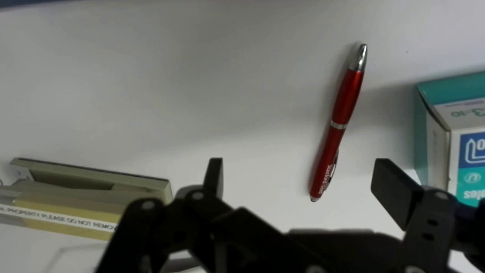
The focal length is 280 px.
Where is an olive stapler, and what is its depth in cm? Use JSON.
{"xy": [75, 206], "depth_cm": 24.4}
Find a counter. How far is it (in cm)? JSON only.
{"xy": [181, 94], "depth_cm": 22.1}
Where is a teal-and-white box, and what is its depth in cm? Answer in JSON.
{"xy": [456, 140], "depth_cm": 13.6}
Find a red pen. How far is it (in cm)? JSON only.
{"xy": [338, 123], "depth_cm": 20.0}
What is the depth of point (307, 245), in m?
0.087
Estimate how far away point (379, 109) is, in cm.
19.6
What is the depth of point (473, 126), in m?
0.133
